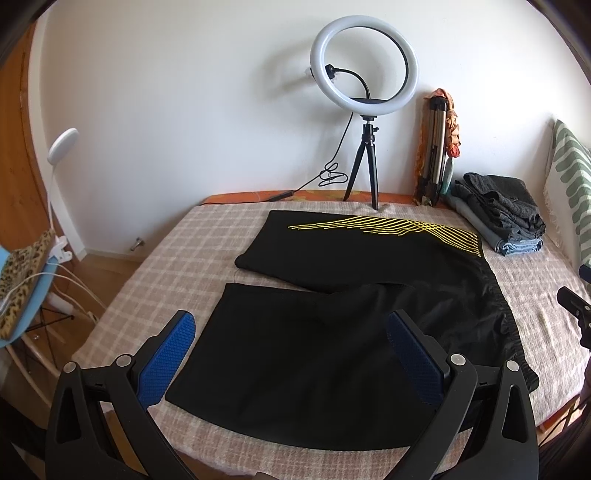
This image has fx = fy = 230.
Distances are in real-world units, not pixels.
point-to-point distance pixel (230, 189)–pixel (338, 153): 0.353 metres
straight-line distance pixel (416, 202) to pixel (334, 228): 0.284 metres
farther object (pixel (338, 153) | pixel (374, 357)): pixel (338, 153)
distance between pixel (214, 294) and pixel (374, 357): 0.252 metres
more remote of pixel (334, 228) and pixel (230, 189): pixel (230, 189)
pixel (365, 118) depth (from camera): 0.449 metres
